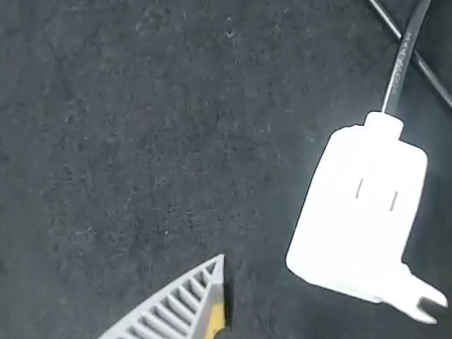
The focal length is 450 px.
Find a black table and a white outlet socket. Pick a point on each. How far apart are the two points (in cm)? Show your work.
Black table: at (93, 116), depth ≈ 17.4 cm
White outlet socket: at (362, 211), depth ≈ 13.0 cm
Gap across the image ≈ 9.9 cm
Depth gap = 17.4 − 13.0 = 4.4 cm
Total distance = √(gap across the image² + depth gap²) = √(9.9² + 4.4²) = 10.8 cm
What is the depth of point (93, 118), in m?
0.17
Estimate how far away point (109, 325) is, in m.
0.17
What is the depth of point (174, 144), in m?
0.17
